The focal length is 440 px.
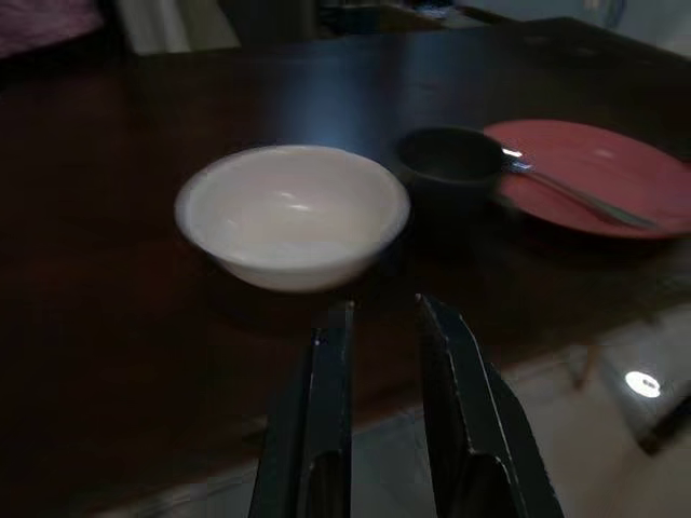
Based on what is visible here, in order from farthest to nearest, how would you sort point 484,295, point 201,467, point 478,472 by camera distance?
point 484,295
point 201,467
point 478,472

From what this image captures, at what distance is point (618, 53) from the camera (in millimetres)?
821

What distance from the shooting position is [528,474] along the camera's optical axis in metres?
0.061

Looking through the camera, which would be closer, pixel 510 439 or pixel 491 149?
pixel 510 439

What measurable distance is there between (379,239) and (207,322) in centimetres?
12.7

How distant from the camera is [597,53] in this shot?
0.824m

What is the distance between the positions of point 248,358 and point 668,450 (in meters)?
0.982

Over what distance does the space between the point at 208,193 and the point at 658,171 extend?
16.27 inches

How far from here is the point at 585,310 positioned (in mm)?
310

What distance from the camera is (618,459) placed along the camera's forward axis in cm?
85.1

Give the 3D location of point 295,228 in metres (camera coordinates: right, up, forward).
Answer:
(-0.041, 0.024, 0.345)

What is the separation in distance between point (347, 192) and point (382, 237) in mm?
71

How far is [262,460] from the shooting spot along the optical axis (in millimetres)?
66

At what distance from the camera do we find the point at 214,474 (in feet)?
0.725

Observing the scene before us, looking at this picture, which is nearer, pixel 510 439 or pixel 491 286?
pixel 510 439

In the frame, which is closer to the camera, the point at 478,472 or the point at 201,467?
the point at 478,472

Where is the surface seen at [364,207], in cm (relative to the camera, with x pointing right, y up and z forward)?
(1.2, 3.9, 33.6)

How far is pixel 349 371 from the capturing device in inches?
3.14

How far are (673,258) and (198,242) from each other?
365 mm

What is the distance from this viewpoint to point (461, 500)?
67mm

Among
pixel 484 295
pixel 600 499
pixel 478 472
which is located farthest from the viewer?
pixel 600 499

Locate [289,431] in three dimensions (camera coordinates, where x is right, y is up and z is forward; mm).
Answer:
(-9, -27, 69)

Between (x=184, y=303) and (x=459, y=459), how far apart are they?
0.891ft
